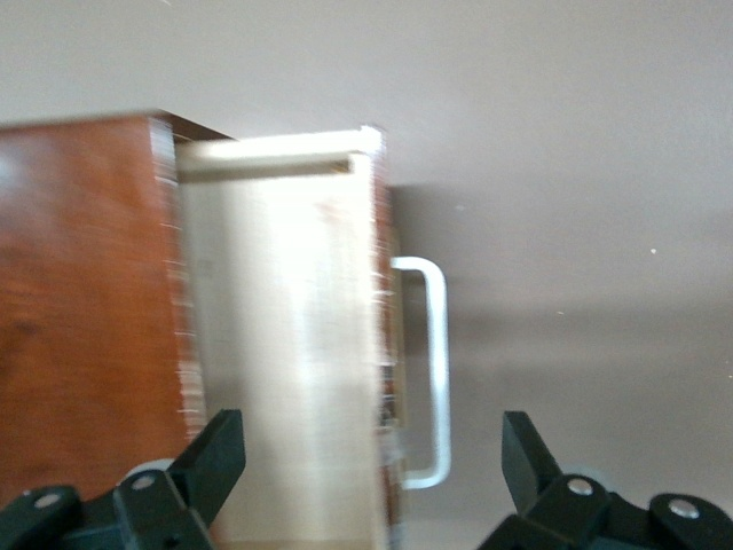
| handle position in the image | (433, 366) |
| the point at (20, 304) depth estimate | 261 mm |
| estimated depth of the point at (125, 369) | 261 mm |
